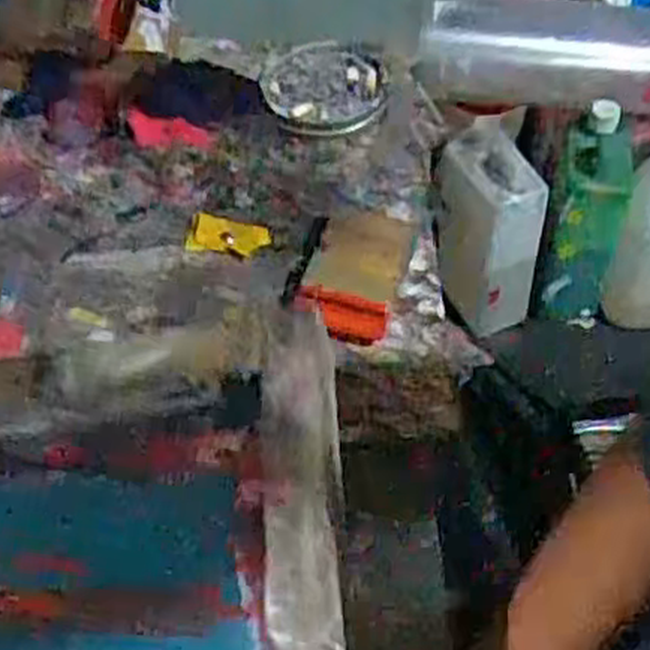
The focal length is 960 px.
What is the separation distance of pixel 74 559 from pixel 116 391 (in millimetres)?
77

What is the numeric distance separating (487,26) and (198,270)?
16.96 inches

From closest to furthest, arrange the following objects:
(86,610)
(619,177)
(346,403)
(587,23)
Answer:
(86,610) < (346,403) < (619,177) < (587,23)

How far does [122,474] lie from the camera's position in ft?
1.46

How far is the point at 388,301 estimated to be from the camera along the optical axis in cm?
62.1

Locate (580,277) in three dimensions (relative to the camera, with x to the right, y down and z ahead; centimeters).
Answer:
(24.9, -4.6, 92.4)

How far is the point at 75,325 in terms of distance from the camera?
0.63 meters

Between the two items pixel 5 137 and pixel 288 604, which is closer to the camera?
pixel 288 604

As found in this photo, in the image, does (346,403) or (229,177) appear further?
(229,177)

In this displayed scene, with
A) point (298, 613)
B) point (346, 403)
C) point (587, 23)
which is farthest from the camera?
point (587, 23)

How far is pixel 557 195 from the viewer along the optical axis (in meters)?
0.84

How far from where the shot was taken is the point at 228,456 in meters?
0.43

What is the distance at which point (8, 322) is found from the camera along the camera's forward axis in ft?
2.07

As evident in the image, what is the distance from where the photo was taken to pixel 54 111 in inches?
28.11

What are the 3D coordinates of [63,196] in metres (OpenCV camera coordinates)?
(-0.182, -0.089, 0.689)

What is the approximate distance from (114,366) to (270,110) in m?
0.34

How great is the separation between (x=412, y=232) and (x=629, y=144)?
0.30 meters

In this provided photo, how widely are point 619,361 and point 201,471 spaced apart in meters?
0.66

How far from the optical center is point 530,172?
0.83 metres

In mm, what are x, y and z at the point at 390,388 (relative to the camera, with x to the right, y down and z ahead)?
(41, 40, 602)

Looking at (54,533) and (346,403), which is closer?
(54,533)

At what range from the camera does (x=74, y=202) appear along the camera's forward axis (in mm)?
686
